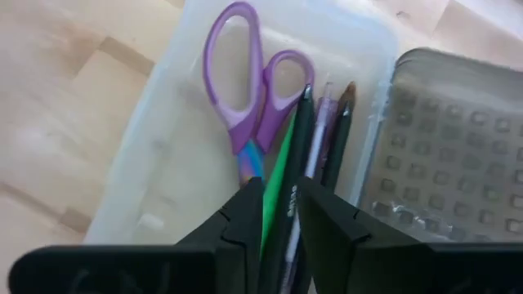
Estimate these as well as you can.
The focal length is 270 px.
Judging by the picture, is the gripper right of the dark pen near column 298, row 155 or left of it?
left

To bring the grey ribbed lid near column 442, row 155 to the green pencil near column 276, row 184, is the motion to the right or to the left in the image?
left

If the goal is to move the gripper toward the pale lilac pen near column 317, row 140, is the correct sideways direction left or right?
right

